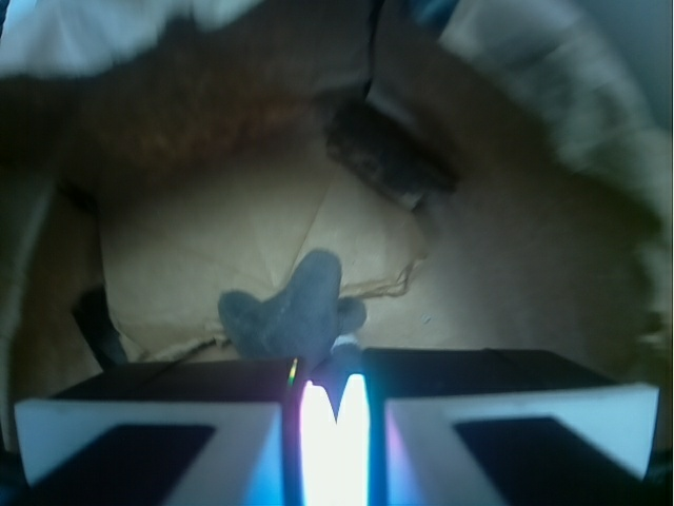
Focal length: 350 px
> For this image, determine the depth of the spot at pixel x=471, y=24.
A) 7.0 centimetres
B) 13.9 centimetres
A)
> What's the depth to the spot at pixel x=157, y=209?
A) 16.9 centimetres
B) 8.7 centimetres
C) 32.8 centimetres
A)
> what depth is the spot at pixel x=144, y=252 at
A) 35.9 centimetres
B) 16.5 centimetres
B)
> Let me check the distance from the spot at pixel x=157, y=209 to the spot at pixel x=144, y=252. Answer in cm.
2.2 centimetres.
> Could you estimate how far the spot at pixel x=82, y=293 is from the camera?
A) 86.5 centimetres
B) 48.7 centimetres
C) 15.4 centimetres
D) 27.4 centimetres
C)
> Tell me the distance from the camera to the spot at pixel x=119, y=234.
A) 33.9 centimetres
B) 16.6 centimetres
C) 69.0 centimetres
D) 8.2 centimetres
B)
> The spot at pixel x=239, y=198 is how far from the spot at pixel x=119, y=234?
A) 3.3 centimetres
B) 6.1 centimetres
B)
